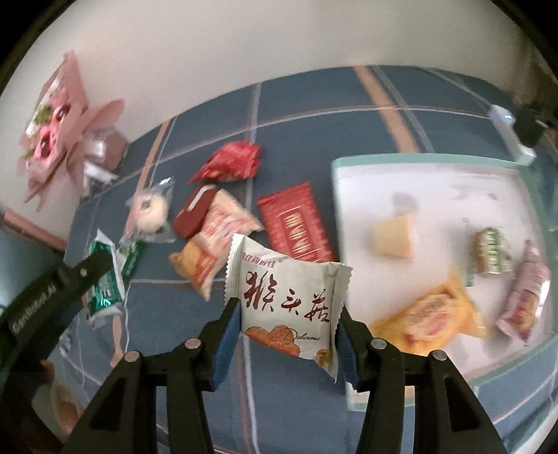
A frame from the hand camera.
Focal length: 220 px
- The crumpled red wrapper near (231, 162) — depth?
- approximately 233 millimetres
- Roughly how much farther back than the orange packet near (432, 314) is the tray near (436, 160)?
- approximately 57 millimetres
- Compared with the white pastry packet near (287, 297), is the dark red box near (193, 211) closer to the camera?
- no
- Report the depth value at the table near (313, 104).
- approximately 274 millimetres
